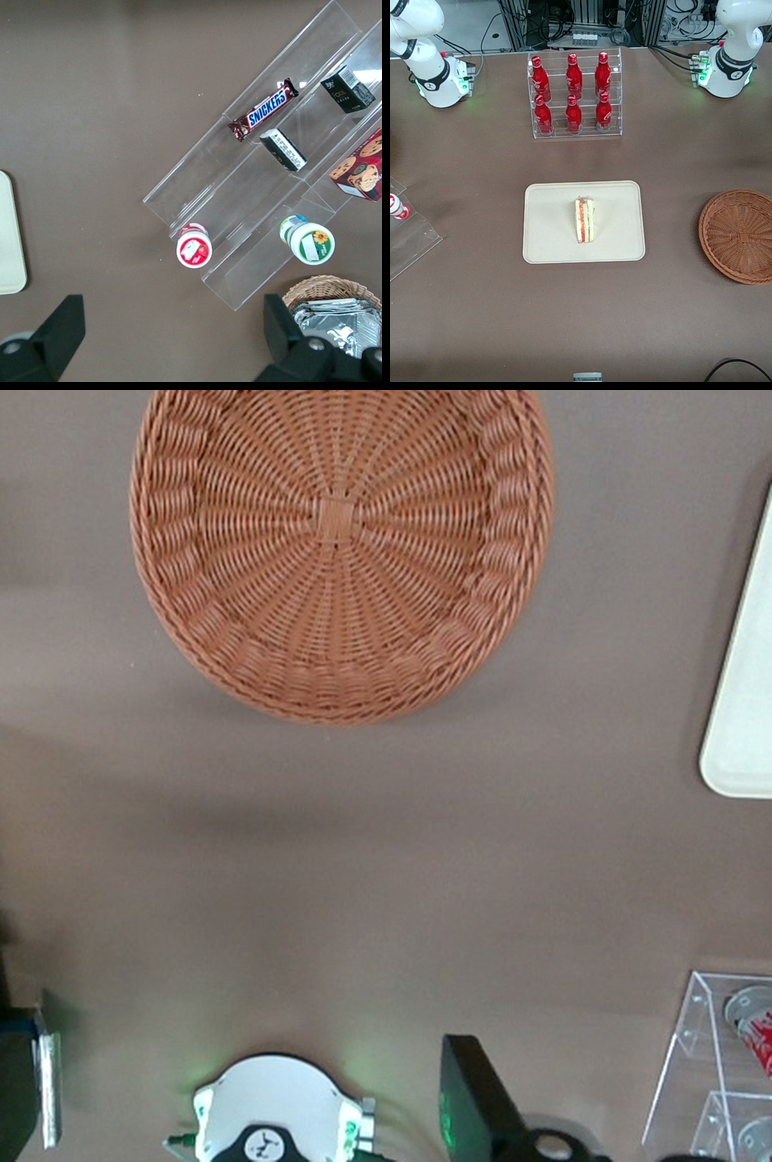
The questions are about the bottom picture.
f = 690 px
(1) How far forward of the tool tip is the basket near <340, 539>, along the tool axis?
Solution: approx. 39.7 centimeters
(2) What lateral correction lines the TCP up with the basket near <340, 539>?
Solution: right by 4.9 centimeters
